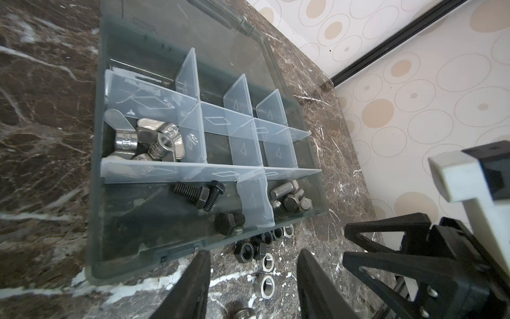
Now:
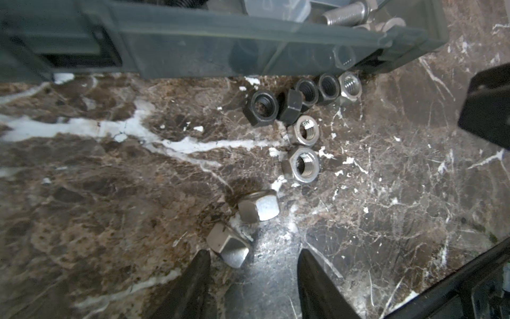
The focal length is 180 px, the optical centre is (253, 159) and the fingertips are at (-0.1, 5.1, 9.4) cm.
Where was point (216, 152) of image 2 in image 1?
[219, 285]
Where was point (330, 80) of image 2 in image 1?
[279, 229]
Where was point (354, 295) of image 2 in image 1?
out of view
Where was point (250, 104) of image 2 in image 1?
[240, 253]
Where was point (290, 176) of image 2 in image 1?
[259, 295]
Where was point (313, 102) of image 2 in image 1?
[270, 243]
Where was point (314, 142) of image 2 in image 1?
[271, 269]
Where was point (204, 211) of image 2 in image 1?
out of view
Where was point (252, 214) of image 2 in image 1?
out of view
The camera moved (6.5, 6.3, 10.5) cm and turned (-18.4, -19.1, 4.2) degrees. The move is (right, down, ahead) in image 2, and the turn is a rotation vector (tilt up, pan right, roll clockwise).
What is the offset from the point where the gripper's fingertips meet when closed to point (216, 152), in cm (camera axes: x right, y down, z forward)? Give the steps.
In image 1: (219, 285)
Lens distortion: small
Corrected for the turn = (219, 285) rotated by (18.4, 19.1, -4.2) degrees = (287, 212)
Shift in x = 287 - 216 = 71 px
Pixels from centre = 287 - 253 = 34 px
Depth = (focal length * move right - pixels from centre * move ahead) / shift = (180 * 6.5 - 34 * 10.5) / 71 = (1170 - 357) / 71 = 813 / 71 = 11.5 cm
Right of the camera = (x - centre x) * depth / focal length = (216 - 253) * 11.5 / 180 = -2.4 cm
Down from the camera = (y - centre y) * depth / focal length = (152 - 159) * 11.5 / 180 = -0.4 cm
Offset = (right, down, depth) - fingertips = (-2.4, -0.4, 11.5) - (-0.1, 5.1, 9.4) = (-2.3, -5.5, 2.1) cm
Between the fingers? no
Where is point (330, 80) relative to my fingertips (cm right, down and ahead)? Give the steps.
In image 1: (279, 229)
Lens distortion: small, but non-square pixels can throw off triangulation
Depth by eye ≈ 14.5 cm
Right of the camera ≈ 6.3 cm
Down from the camera ≈ -6.0 cm
Offset = (right, down, depth) - fingertips = (6.3, -6.0, 14.5) - (-0.1, 5.1, 9.4) = (6.4, -11.1, 5.1) cm
Between the fingers? no
